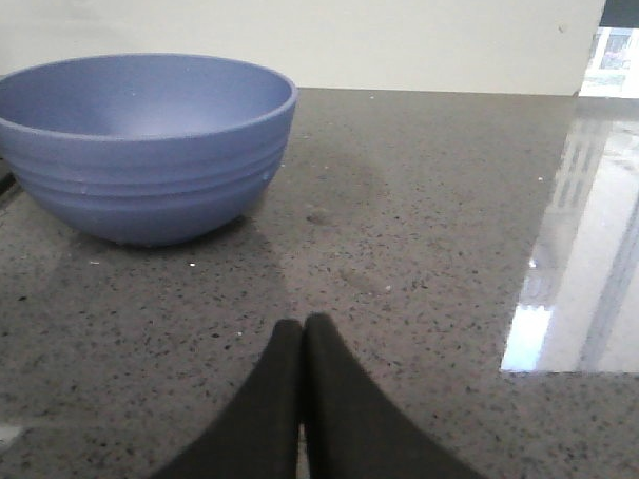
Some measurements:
The blue bowl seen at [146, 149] lies ahead of the gripper tips, along the gripper axis, by 96 millimeters.
Lining up the fingers on the blue bowl means moving them 60 millimeters left and 25 millimeters up.
